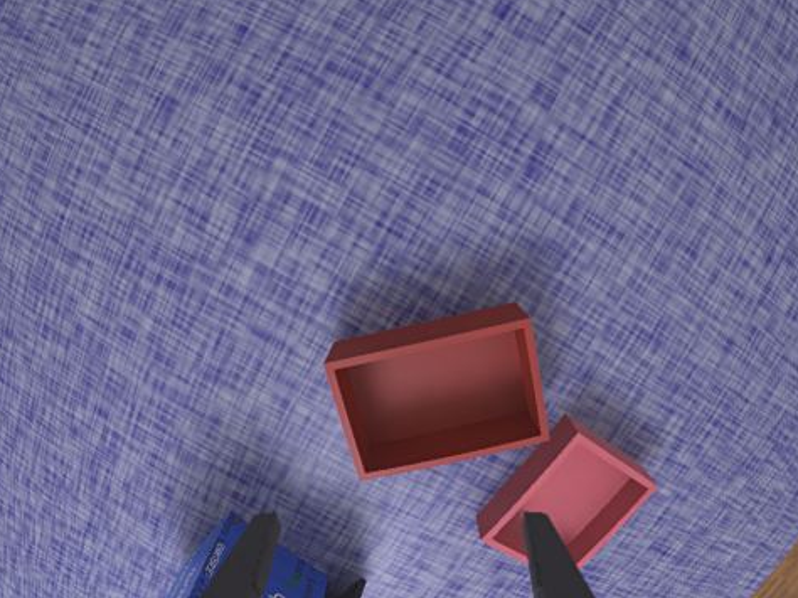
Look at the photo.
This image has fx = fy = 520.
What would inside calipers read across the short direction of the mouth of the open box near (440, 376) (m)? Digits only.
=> 0.07
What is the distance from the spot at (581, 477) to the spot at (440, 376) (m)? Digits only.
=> 0.13
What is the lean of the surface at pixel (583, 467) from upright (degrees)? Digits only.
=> 90
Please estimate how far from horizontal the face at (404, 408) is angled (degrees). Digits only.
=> 0
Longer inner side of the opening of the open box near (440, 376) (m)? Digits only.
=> 0.11
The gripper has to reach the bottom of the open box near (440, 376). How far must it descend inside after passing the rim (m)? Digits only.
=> 0.04
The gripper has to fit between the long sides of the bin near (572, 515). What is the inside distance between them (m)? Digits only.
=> 0.07
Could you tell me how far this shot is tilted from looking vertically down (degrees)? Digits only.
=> 12
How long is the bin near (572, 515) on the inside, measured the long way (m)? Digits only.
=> 0.09
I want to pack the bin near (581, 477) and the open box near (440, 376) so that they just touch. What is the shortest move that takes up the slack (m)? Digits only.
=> 0.02
